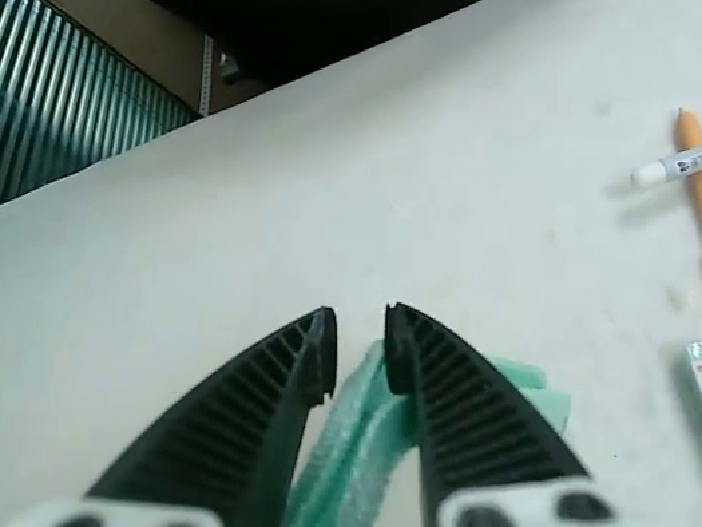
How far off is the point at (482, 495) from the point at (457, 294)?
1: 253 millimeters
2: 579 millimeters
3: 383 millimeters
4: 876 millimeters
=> 1: 253 millimeters
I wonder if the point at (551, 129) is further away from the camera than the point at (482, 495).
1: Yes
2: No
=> 1: Yes
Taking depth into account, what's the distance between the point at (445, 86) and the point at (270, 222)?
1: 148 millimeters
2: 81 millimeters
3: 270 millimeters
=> 1: 148 millimeters
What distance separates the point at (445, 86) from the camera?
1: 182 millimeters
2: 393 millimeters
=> 2: 393 millimeters
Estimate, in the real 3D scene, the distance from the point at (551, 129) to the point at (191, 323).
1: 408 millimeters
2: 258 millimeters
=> 2: 258 millimeters
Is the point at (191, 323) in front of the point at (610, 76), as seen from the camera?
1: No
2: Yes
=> 1: No
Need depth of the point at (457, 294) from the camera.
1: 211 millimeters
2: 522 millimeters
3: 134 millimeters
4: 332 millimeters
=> 4: 332 millimeters
